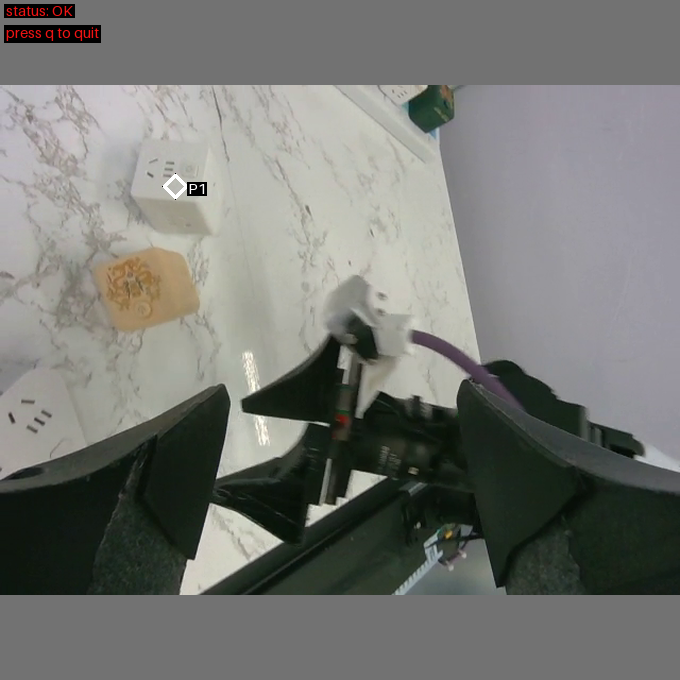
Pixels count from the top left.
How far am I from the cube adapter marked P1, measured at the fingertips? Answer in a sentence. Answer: It's 28.4 cm.
